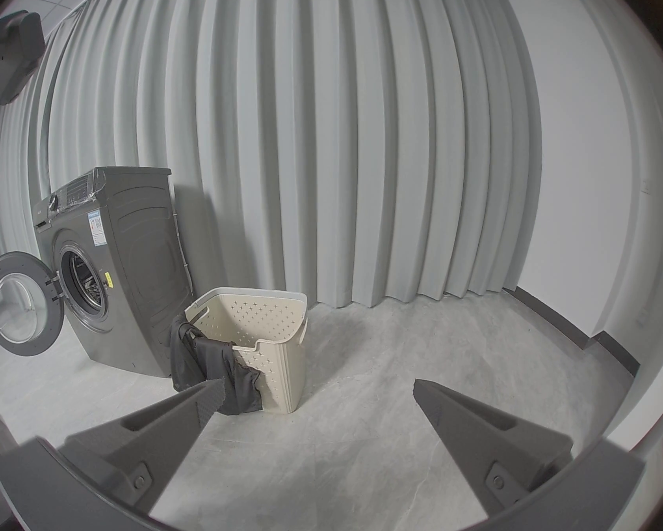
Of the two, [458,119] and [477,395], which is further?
[458,119]

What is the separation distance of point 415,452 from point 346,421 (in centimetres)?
24.2

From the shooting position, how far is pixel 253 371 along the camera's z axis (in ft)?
1.577

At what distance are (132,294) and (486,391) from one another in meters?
1.369

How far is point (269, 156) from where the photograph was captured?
2.927 feet

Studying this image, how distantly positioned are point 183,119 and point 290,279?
1.040 meters

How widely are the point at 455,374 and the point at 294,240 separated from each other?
97.8 centimetres

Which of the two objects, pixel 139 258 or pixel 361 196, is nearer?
pixel 139 258

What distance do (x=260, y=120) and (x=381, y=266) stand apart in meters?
0.968

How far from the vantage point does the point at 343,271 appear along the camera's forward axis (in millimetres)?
1133

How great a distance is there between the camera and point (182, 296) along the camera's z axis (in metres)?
0.809

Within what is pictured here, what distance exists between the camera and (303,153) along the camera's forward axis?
35.15 inches

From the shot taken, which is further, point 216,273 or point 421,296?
point 421,296

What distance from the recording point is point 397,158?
99.6cm

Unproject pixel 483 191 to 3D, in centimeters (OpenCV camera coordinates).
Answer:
(87.9, -43.3, 100.9)

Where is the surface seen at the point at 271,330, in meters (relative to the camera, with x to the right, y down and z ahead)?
(-0.224, 0.242, 0.729)

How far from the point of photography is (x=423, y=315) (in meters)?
1.149

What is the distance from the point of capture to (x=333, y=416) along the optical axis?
0.578 metres

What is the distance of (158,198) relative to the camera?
649 mm

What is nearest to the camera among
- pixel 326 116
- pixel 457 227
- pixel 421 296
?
pixel 326 116

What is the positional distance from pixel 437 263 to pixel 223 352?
47.64 inches

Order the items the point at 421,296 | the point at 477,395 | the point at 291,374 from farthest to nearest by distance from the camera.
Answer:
the point at 421,296 → the point at 477,395 → the point at 291,374

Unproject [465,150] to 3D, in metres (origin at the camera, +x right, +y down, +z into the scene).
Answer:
(0.745, -0.638, 0.947)
